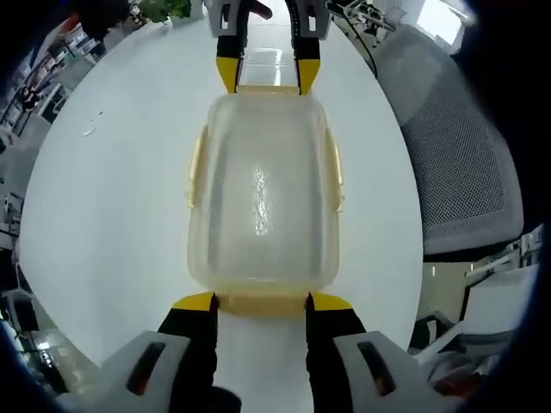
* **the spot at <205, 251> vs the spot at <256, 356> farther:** the spot at <256, 356>
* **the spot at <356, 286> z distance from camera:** 16.0 cm
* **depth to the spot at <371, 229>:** 17.6 cm
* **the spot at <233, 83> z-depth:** 14.1 cm
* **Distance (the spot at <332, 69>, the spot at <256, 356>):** 44.2 cm
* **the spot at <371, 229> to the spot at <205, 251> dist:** 16.5 cm
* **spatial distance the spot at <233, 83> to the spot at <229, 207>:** 11.9 cm
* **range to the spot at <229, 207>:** 12.2 cm
